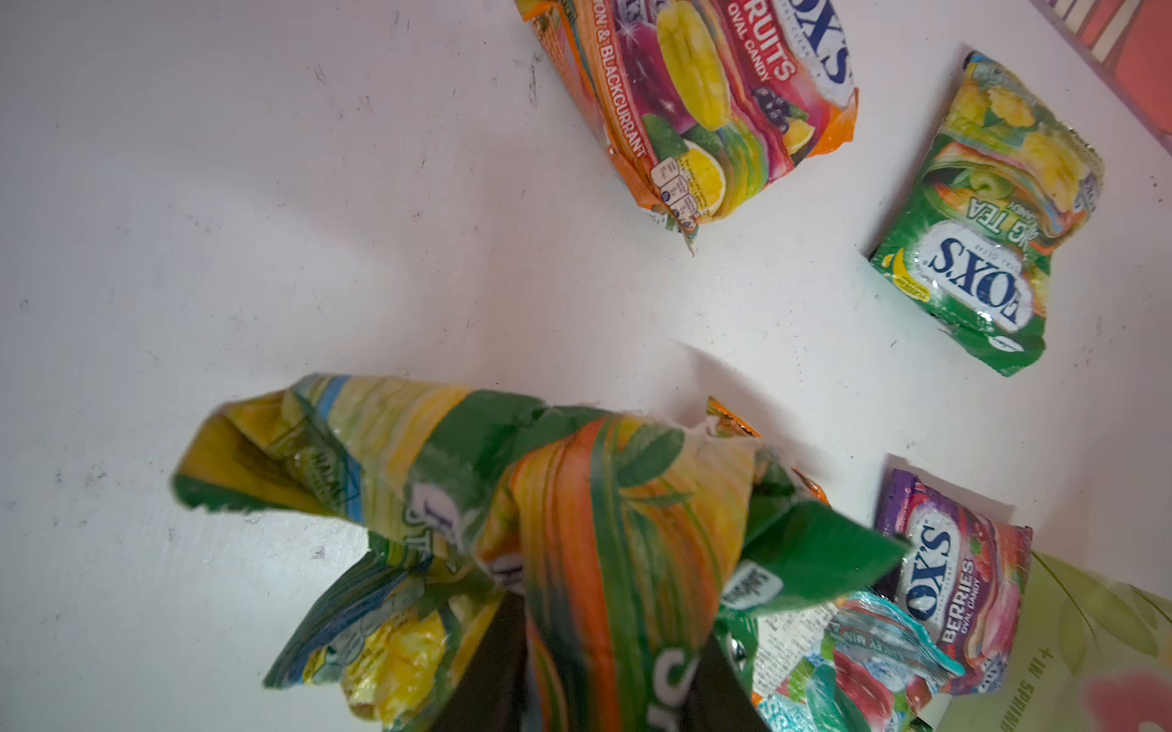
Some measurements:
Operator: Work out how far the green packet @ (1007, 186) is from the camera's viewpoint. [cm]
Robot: Estimated at 24.3 centimeters.
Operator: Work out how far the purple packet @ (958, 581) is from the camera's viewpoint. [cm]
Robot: Estimated at 27.5 centimeters.
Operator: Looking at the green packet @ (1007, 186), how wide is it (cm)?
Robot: It measures about 10.4 centimeters.
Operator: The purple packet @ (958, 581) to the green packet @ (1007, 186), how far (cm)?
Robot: My estimate is 23.8 centimeters.
